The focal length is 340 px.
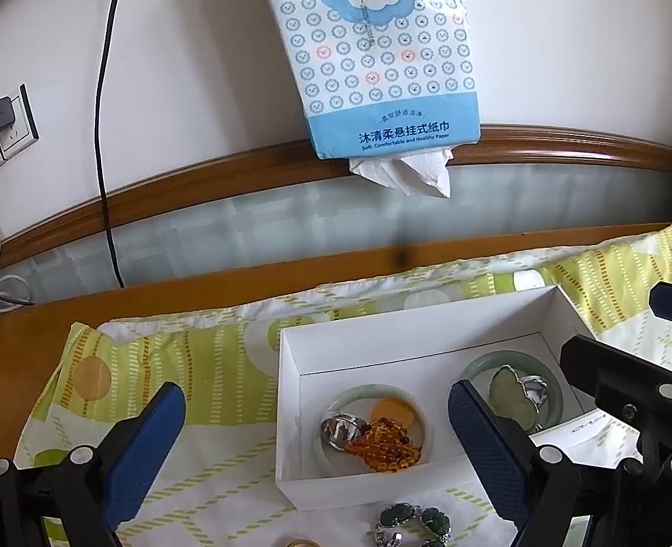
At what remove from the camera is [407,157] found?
29.5 centimetres

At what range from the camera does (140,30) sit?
0.248m

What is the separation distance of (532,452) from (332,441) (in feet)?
0.396

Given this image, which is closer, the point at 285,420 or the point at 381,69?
the point at 285,420

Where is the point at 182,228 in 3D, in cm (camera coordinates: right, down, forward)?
(-18.4, -5.6, 37.4)

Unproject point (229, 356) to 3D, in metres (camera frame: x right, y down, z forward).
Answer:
(-0.075, 0.058, 0.225)

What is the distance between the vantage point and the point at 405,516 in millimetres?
132

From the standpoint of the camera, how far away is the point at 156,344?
238mm

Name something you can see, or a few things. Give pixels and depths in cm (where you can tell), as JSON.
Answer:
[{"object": "amber bead bracelet", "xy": [384, 446]}, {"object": "shallow white cardboard box", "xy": [289, 373]}, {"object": "green-and-white patterned cloth", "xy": [207, 537], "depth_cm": 12.8}, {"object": "silver ring", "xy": [341, 430]}, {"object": "pale jade bangle", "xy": [418, 408]}, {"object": "pale green pendant", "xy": [509, 395], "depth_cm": 16.5}]

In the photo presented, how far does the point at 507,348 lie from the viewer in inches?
8.30

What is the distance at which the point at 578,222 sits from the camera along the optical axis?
1.366 feet

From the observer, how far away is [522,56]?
285 millimetres

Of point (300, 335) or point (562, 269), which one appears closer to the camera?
point (300, 335)

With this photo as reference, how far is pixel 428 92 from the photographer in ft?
0.787

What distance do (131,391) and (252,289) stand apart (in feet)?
0.492

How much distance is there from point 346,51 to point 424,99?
7.4 cm

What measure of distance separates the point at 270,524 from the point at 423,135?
298mm

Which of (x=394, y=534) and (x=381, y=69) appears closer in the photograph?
(x=394, y=534)
